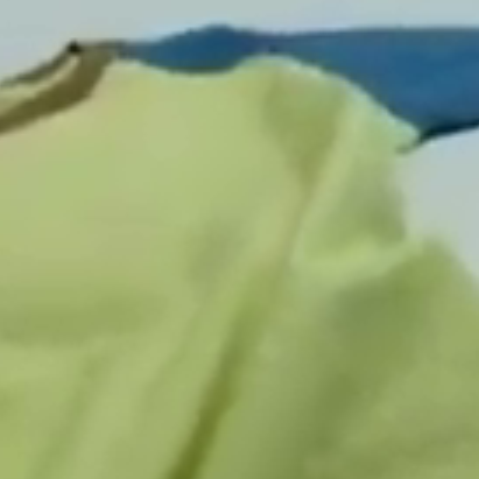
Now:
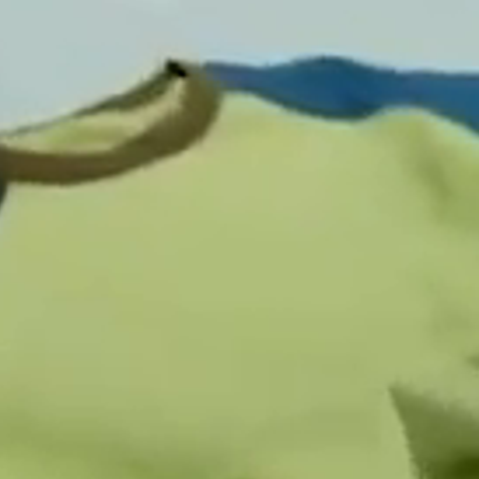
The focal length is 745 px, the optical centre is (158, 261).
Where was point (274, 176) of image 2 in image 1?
[141, 118]
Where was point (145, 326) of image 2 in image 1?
[17, 228]
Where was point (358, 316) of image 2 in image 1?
[190, 210]
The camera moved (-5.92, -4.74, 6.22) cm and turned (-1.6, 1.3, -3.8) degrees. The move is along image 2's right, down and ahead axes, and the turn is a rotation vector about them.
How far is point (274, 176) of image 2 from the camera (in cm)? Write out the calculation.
Match in image 1: (141, 118)
Lens distortion: small
Corrected for the turn = (141, 118) rotated by (1.6, -1.3, 3.8) degrees = (134, 95)
Parallax in x = 134 - 274 = -140 px
Pixels from centre = 134 - 158 = -24 px
Depth = (focal length * move right - pixels from centre * move ahead) / parallax = (745 * (-5.92) - (-24) * 6.22) / (-140) = (-4410.4 - (-149.28)) / (-140) = -4261.12 / (-140) = 30.4 cm
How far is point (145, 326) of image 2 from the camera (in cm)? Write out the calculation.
Match in image 1: (17, 228)
Lens distortion: small
Corrected for the turn = (17, 228) rotated by (1.6, -1.3, 3.8) degrees = (2, 197)
Parallax in x = 2 - 145 = -143 px
Pixels from centre = 2 - 158 = -156 px
Depth = (focal length * move right - pixels from centre * move ahead) / parallax = (745 * (-5.92) - (-156) * 6.22) / (-143) = (-4410.4 - (-970.32)) / (-143) = -3440.08 / (-143) = 24.1 cm
